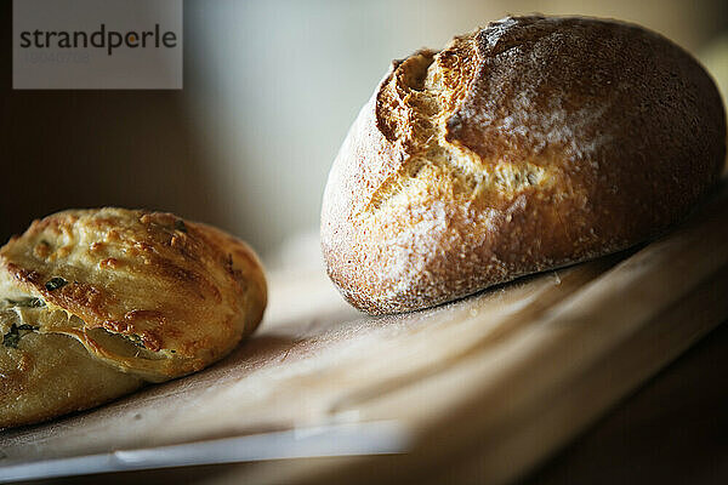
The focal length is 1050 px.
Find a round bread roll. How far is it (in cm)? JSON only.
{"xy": [515, 159], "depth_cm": 26.6}
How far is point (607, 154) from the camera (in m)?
0.266
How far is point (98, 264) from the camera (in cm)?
28.5
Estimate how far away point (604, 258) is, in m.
0.276
